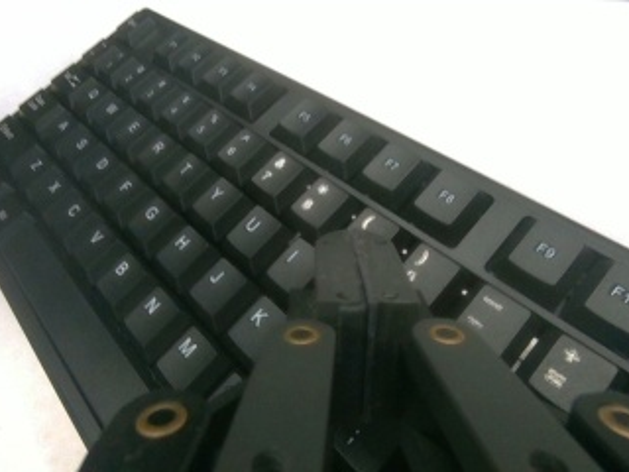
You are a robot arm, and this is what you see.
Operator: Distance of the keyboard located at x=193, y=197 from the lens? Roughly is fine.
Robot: about 14 centimetres
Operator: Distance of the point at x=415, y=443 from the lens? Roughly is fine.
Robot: about 7 centimetres
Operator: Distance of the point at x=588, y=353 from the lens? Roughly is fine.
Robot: about 9 centimetres
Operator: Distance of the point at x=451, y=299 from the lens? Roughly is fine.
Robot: about 11 centimetres
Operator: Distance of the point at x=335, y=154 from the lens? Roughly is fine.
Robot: about 13 centimetres
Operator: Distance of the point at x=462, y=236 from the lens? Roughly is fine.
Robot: about 11 centimetres
